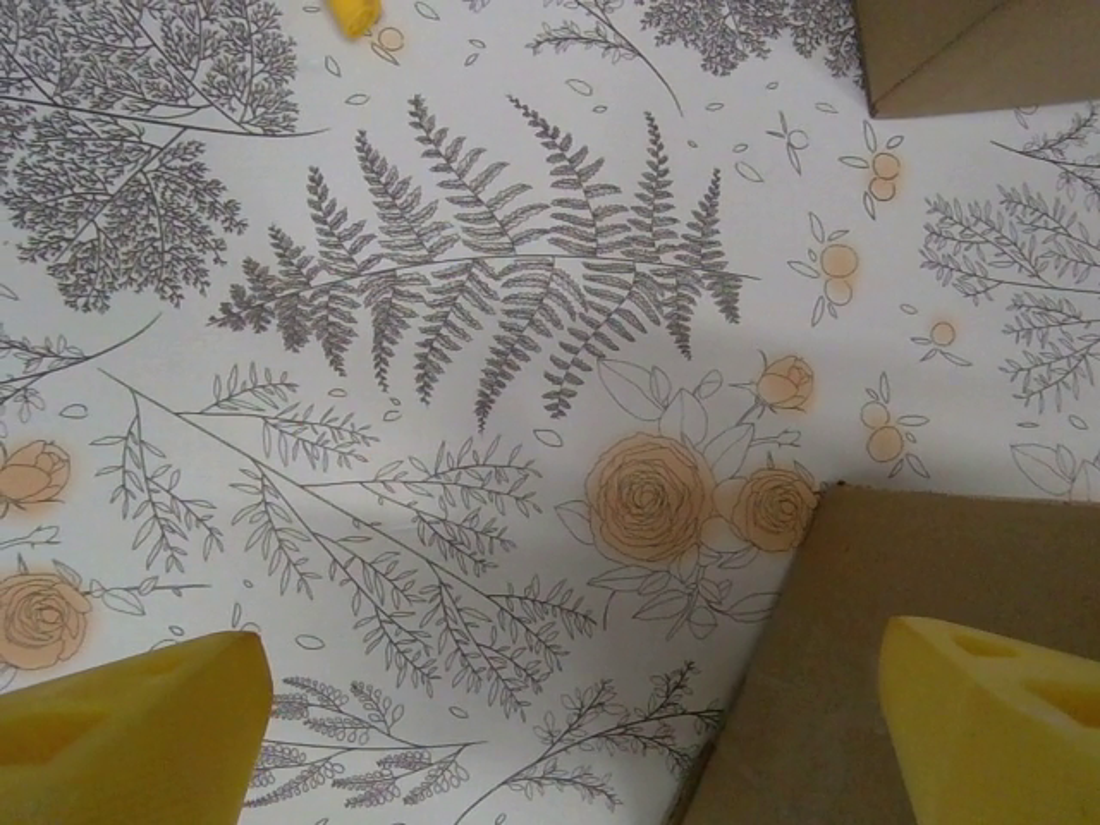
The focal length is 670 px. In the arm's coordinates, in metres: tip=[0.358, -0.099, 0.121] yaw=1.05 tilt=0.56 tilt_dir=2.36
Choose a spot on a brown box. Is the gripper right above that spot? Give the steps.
Brown box: pixel (937, 55)
Going straight down, the gripper lands at: (510, 560)
Offset right in the picture ≈ 0.120 m
Offset up in the picture ≈ 0.141 m
Picture right, in the arm's axes = (cos(yaw), sin(yaw)) = (cos(1.05), sin(1.05)) = (0.498, 0.867)
Picture up, in the arm's axes = (-sin(yaw), cos(yaw)) = (-0.867, 0.498)
Move = offset right × picture right + offset up × picture up = 0.120 × (0.498, 0.867) + 0.141 × (-0.867, 0.498) = (-0.062, 0.174) m
Target = tip + move = (0.358, -0.099) + (-0.062, 0.174) = (0.296, 0.075) m
Distance to move = √((-0.062)² + 0.174²) = 0.185 m
Lined up (within 0.02 m)? 0.185 ≥ 0.02, so no
